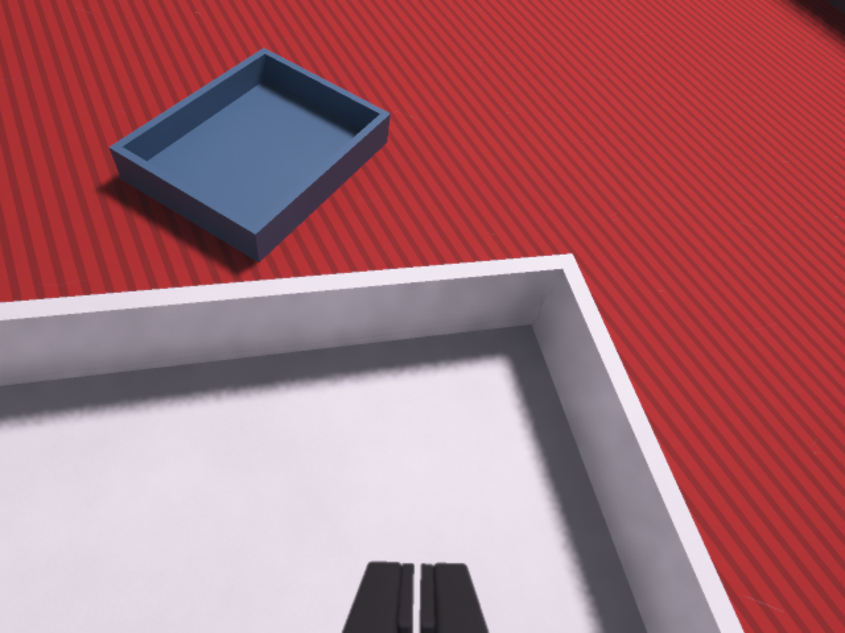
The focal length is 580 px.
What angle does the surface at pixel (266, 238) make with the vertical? 0°
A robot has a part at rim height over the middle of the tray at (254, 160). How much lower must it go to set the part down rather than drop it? 16 mm
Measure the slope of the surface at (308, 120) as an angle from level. 0°
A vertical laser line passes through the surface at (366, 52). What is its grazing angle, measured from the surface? 90°
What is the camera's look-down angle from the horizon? 55°
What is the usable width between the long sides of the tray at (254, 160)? 80 mm
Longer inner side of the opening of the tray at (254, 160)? 104 mm
